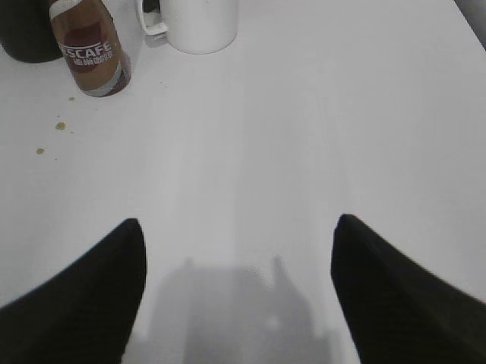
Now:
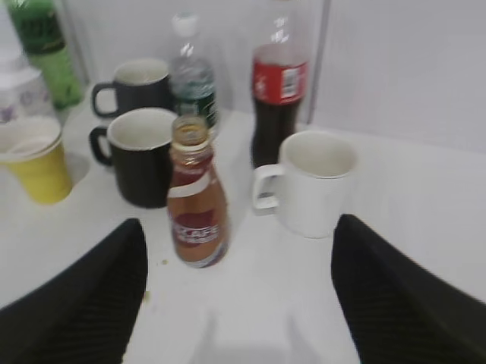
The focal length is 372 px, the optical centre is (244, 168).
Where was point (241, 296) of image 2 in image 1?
[150, 107]
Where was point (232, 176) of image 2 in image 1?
[122, 22]
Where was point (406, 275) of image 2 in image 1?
on the gripper
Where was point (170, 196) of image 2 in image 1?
[52, 16]
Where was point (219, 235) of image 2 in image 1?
[113, 54]
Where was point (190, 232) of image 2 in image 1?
[83, 52]
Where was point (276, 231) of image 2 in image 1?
[173, 57]
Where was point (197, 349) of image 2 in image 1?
[118, 149]
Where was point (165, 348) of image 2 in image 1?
[90, 154]
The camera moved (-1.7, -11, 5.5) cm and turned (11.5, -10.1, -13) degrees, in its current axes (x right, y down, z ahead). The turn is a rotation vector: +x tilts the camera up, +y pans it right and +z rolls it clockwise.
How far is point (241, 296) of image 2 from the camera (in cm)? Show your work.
Match in image 1: (150, 107)
Lens distortion: small
With the camera's turn undone = (150, 107) rotated by (-11.5, 10.1, 13) degrees = (225, 171)
Shift in y = 171 - 296 = -125 px
Pixels from centre = 171 - 168 = 3 px
Depth = (focal length · move down - pixels from centre · move ahead) / shift = (372 · (-11) - 3 · 5.5) / (-125) = (-4092 - 16.5) / (-125) = -4108.5 / (-125) = 32.9 cm
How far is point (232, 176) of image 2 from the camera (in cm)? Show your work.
Match in image 1: (122, 22)
Lens distortion: small
With the camera's turn undone = (122, 22) rotated by (-11.5, 10.1, 13) degrees = (220, 92)
Shift in y = 92 - 176 = -84 px
Pixels from centre = 92 - 168 = -76 px
Depth = (focal length · move down - pixels from centre · move ahead) / shift = (372 · (-11) - (-76) · 5.5) / (-84) = (-4092 - (-418)) / (-84) = -3674 / (-84) = 43.7 cm
